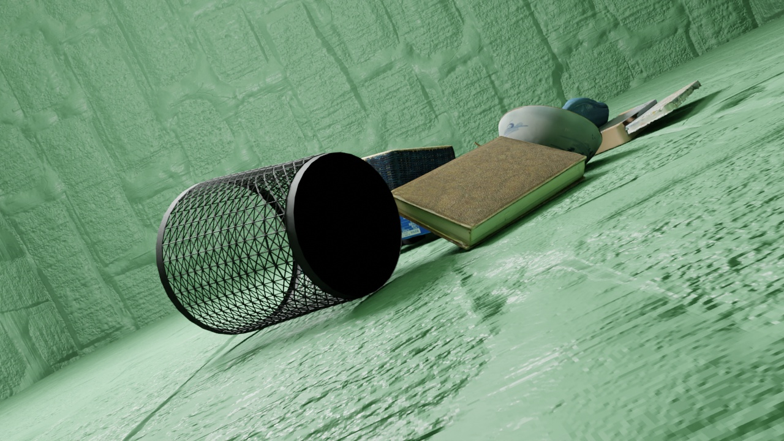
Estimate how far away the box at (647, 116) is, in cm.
92.4
